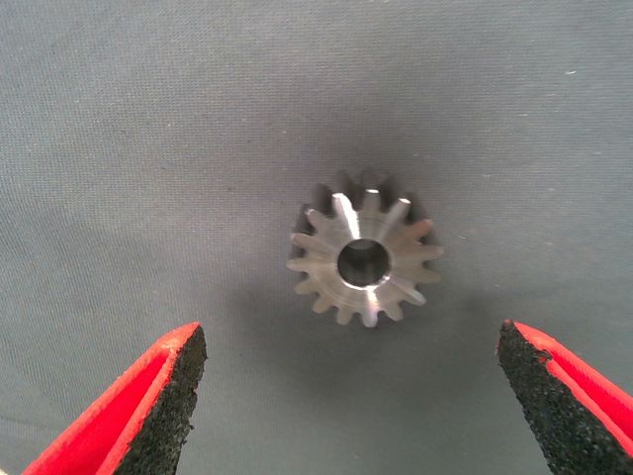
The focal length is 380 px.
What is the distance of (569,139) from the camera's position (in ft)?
0.365

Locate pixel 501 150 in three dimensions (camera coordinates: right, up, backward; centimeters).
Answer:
(5.5, 2.8, -11.4)

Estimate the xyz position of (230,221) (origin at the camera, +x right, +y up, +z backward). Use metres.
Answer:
(-0.029, 0.008, -0.128)

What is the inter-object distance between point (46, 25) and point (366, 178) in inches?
4.00

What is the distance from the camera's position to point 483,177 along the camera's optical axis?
11.7 cm

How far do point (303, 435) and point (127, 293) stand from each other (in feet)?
0.319

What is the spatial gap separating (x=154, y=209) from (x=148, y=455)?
83mm

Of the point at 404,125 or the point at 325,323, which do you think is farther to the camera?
the point at 325,323

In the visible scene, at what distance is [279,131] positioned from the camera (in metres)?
0.115

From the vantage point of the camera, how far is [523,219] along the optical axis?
12.2cm

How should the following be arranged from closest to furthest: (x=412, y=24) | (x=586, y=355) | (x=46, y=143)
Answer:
(x=412, y=24) → (x=46, y=143) → (x=586, y=355)

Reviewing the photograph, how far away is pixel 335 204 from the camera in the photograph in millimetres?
97

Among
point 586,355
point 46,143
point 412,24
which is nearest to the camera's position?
point 412,24

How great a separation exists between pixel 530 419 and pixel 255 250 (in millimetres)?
92

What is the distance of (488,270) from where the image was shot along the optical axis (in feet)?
0.427

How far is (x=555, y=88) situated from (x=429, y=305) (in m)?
0.077

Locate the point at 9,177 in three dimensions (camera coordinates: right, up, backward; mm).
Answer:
(-104, 23, -127)

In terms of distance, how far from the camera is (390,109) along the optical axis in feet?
0.364

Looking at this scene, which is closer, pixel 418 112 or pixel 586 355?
pixel 418 112

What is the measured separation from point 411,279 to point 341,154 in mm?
43

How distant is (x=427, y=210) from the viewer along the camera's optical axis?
123 mm

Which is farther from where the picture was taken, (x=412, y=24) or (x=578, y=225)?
(x=578, y=225)

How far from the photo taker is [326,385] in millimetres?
156
